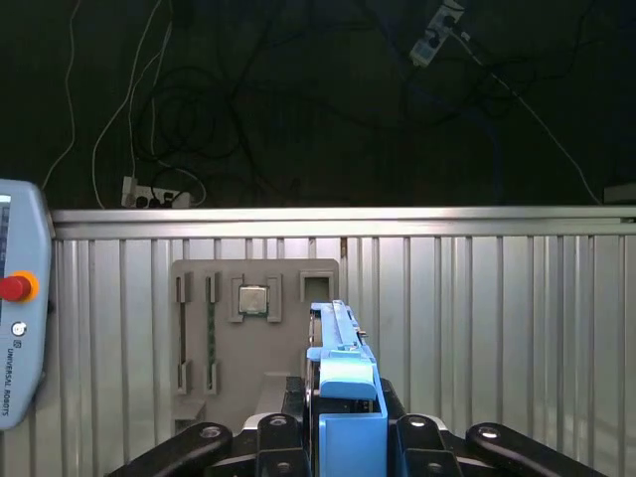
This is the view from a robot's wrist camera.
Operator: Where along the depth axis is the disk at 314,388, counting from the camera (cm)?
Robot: Roughly 13.5 cm.
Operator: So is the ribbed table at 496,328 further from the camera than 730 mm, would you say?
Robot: No.
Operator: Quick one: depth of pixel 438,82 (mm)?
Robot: Roughly 1336 mm.
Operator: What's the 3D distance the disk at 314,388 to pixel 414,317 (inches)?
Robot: Roughly 15.4 in.
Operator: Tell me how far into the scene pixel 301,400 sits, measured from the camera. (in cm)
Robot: Roughly 13.0 cm.
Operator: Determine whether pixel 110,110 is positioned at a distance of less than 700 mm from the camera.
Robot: No.
